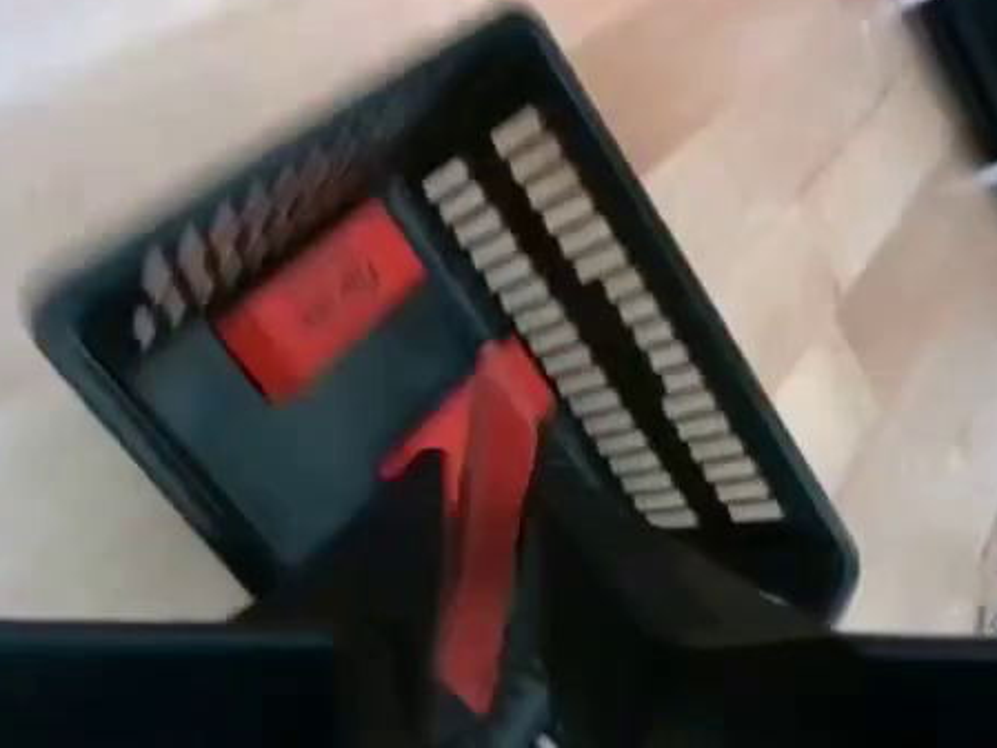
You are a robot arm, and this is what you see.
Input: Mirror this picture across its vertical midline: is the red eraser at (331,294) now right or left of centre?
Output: right
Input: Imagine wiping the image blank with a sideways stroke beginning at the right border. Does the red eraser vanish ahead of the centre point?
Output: no
